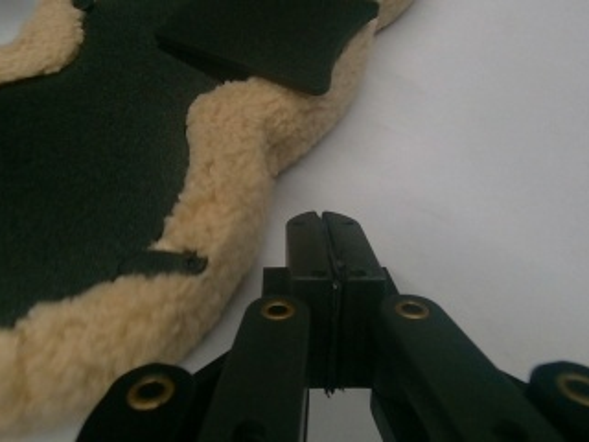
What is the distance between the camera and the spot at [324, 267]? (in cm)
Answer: About 7.9 centimeters.
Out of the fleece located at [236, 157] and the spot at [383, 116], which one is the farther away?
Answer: The spot at [383, 116].
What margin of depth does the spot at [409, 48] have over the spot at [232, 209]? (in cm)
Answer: About 9.0 centimeters.
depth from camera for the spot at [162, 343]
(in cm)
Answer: About 8.4 centimeters.
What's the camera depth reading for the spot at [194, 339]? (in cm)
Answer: About 9.0 centimeters.
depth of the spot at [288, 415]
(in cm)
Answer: About 4.9 centimeters.
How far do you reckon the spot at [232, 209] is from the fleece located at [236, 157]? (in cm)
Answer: About 1.5 centimeters.
